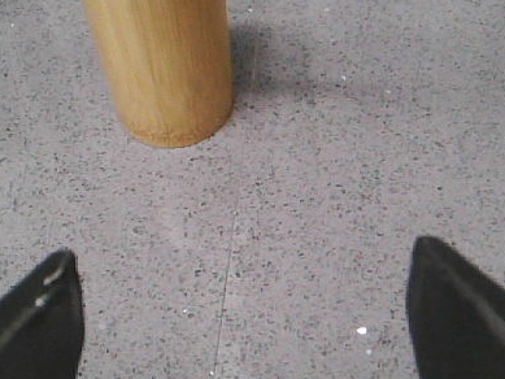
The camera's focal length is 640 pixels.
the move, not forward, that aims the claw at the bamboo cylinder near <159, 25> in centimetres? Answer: 4.6 centimetres to the left and 0.1 centimetres up to line up with the bamboo cylinder near <159, 25>.
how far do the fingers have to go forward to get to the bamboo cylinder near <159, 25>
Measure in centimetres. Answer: 22.2 centimetres along the approach axis.
